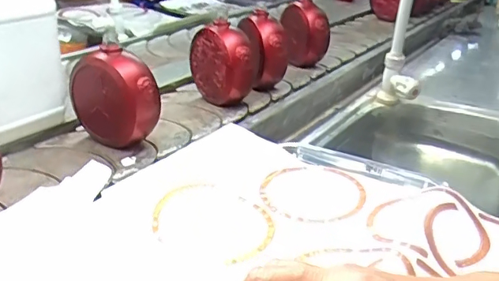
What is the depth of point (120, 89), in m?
0.695
